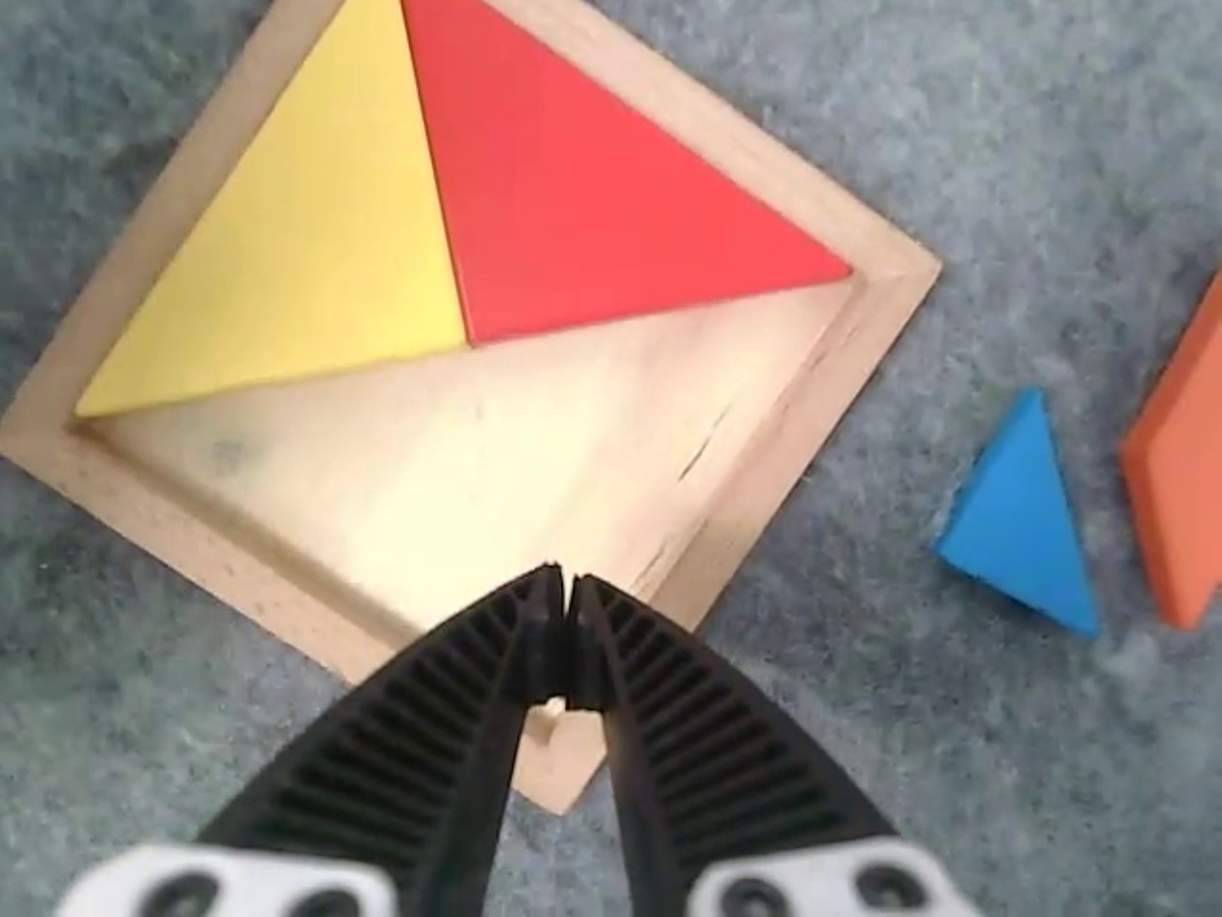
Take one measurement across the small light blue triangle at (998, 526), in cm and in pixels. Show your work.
Real size ~ 2.5 cm
Edge pixels: (939, 541), (1072, 508)
Size in pixels = sqrt((1072 - 939)**2 + (541 - 508)**2) = 137 px
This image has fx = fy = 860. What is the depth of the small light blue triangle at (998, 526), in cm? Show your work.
Distance = focal length * real size / size in pixels = 860 * 2.5 / 137 = 15.7 cm
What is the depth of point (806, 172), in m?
0.15
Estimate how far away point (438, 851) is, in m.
0.08
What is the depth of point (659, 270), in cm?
15.1
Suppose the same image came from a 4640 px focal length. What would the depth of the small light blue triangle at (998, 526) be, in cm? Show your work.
Distance = focal length * real size / size in pixels = 4640 * 2.5 / 137 = 84.7 cm
